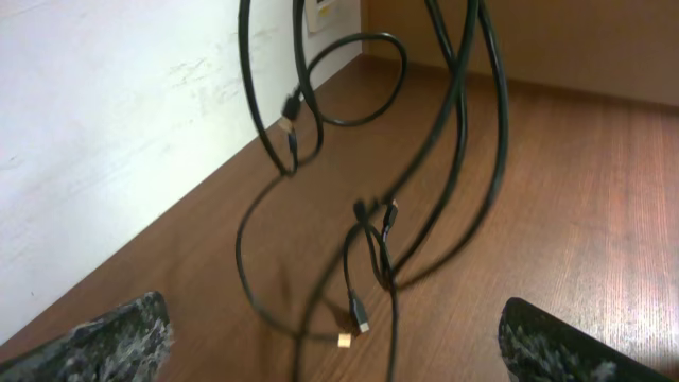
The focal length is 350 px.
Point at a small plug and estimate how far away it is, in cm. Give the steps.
Position in the image: (357, 309)
Endpoints: (349, 290), (365, 331)
Apparent size = √((365 − 349)² + (331 − 290)²) = 44 px
Physical size ≈ 5.6 cm
Distance = focal length × physical size ÷ apparent size = 350 × 5.6 ÷ 44 = 44.5 cm
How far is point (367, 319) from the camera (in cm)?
43.3
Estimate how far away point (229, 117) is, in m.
0.666
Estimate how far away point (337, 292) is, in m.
0.465
